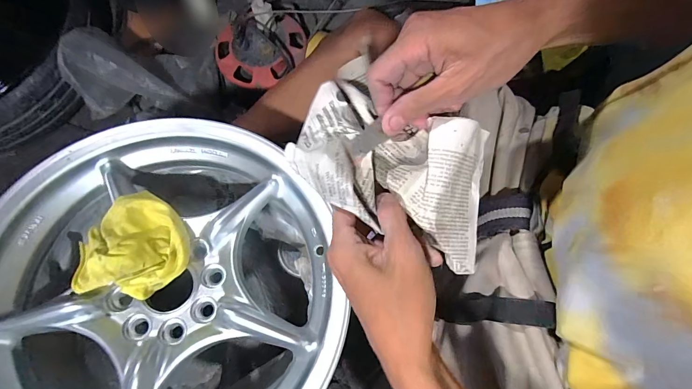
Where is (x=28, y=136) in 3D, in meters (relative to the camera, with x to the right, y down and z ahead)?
(-0.690, -0.126, 0.748)

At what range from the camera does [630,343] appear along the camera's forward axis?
228mm

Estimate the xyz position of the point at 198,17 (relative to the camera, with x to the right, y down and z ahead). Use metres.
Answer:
(-0.349, -0.420, 0.816)

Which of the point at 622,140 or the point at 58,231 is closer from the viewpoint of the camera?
the point at 622,140

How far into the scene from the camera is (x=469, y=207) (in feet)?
1.011

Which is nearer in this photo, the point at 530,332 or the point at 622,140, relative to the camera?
the point at 622,140

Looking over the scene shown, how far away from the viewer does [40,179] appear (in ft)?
1.311

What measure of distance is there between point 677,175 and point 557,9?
134 millimetres

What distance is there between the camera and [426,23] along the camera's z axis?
0.247 metres

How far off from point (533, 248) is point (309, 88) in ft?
1.256

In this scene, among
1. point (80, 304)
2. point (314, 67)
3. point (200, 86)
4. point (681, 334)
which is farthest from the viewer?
point (200, 86)

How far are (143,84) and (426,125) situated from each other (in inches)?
23.82

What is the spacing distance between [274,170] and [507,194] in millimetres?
279

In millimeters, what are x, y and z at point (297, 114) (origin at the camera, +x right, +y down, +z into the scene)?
(-80, -133, 570)

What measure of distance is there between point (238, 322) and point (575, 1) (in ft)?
1.327

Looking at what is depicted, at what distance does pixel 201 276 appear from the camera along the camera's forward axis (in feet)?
1.307

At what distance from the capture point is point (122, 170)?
1.427 feet

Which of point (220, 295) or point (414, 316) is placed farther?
point (220, 295)

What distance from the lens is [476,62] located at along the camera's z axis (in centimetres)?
24.6

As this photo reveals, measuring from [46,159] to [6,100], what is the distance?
1.532 ft

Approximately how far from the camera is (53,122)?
766 millimetres

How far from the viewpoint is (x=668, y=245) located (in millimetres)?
181

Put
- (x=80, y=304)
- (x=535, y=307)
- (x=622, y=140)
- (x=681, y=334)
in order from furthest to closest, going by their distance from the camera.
1. (x=80, y=304)
2. (x=535, y=307)
3. (x=622, y=140)
4. (x=681, y=334)
